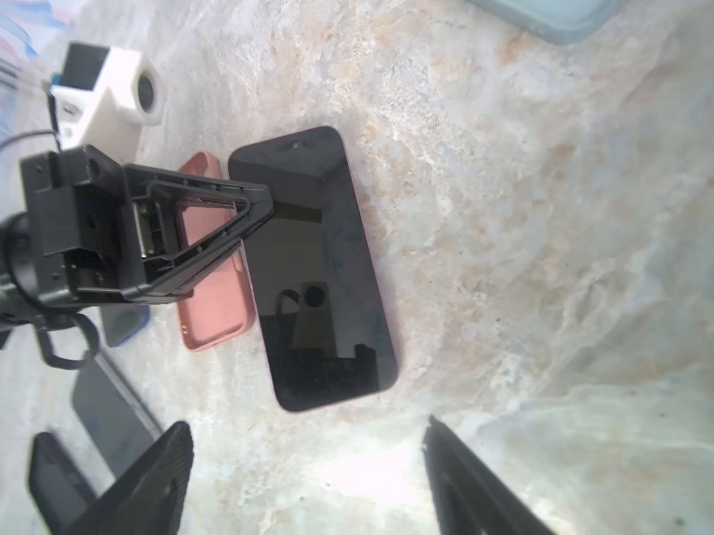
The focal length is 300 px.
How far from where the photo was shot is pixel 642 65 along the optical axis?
0.15 meters

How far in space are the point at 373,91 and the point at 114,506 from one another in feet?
0.71

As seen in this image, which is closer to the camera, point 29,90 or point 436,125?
point 436,125

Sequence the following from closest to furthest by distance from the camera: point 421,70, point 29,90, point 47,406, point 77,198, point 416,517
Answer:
point 77,198, point 416,517, point 421,70, point 47,406, point 29,90

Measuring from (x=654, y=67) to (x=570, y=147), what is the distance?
39 mm

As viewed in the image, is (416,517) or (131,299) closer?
(131,299)

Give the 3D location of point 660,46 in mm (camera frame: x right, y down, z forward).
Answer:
(126, -88, 152)

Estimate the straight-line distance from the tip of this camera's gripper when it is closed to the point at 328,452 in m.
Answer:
0.11

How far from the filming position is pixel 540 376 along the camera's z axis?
154 mm

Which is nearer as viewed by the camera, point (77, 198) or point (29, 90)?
point (77, 198)

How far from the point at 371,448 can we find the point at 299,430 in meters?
0.05

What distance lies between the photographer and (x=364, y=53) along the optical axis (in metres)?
0.20

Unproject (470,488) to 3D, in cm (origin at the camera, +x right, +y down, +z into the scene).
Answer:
(2.5, 4.7, 7.3)

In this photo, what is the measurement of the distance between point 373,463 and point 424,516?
0.03 metres

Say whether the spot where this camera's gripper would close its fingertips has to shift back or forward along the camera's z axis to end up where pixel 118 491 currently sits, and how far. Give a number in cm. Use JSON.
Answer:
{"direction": "back", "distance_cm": 3.4}

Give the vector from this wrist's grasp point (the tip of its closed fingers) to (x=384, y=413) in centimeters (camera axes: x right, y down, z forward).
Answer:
(3.1, 2.8, 8.4)

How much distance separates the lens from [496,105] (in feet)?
0.56

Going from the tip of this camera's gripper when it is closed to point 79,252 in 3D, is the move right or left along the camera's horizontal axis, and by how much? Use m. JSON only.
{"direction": "left", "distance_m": 0.109}

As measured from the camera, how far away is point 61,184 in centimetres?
11.5

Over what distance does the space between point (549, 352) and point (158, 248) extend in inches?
7.74

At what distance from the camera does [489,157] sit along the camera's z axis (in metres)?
0.17

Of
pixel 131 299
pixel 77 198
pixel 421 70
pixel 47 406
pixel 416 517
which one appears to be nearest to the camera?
pixel 77 198

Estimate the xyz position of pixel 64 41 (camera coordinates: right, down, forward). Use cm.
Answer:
(-44.0, -32.2, 38.7)

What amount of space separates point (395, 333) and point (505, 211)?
0.270 feet

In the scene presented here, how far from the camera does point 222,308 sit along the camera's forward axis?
0.23 metres

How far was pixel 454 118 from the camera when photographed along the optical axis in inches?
7.02

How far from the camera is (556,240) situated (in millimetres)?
157
